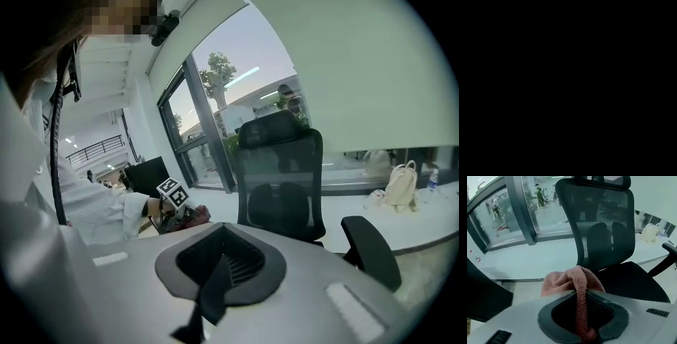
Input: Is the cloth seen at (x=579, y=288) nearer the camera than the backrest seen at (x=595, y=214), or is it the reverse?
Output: The cloth is closer.
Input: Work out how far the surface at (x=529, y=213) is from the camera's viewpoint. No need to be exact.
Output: It's roughly 592 millimetres from the lens.
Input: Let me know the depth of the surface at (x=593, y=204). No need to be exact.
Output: The surface at (x=593, y=204) sits about 316 millimetres away.
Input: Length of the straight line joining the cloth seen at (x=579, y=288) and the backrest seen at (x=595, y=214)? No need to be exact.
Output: approx 388 millimetres
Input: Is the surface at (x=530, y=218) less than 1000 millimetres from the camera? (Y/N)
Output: Y
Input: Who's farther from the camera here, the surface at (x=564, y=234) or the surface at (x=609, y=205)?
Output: I'd go with the surface at (x=564, y=234).
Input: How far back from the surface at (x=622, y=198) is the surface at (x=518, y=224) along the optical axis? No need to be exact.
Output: My estimate is 250 millimetres.
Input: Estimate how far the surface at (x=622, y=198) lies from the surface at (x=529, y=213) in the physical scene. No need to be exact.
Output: I'd say 809 millimetres.
